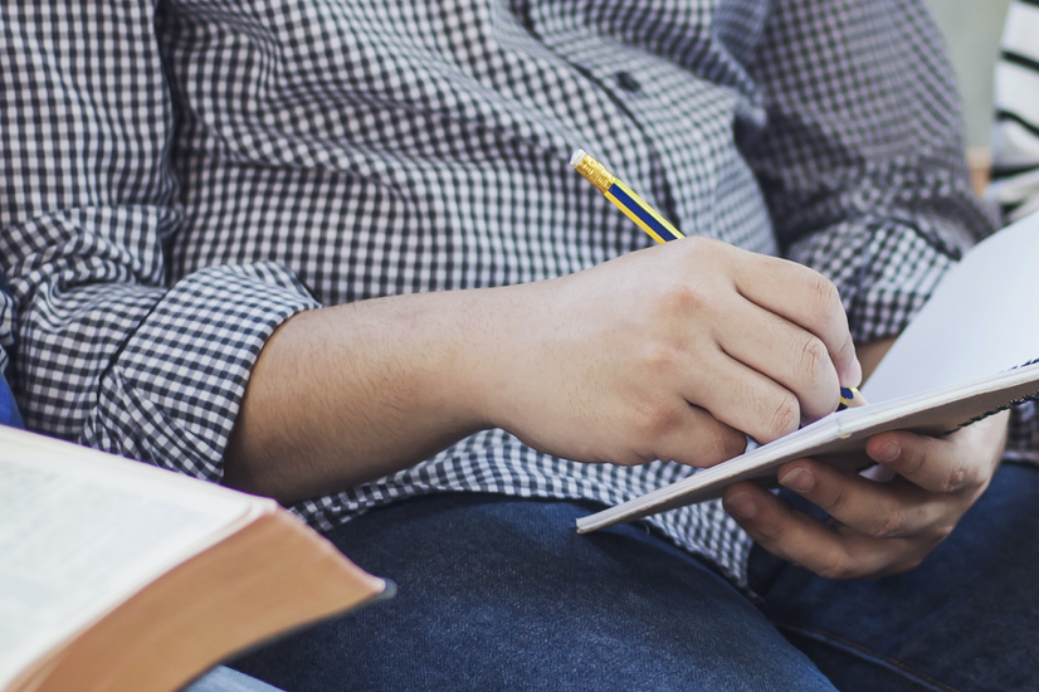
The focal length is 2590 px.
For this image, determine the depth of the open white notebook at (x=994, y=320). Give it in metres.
About 0.927 m.
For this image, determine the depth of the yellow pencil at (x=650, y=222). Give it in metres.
About 0.951 m.
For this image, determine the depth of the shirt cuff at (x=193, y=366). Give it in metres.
About 0.946 m.
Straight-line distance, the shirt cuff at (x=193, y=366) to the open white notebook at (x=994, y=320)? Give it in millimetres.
About 292 mm.
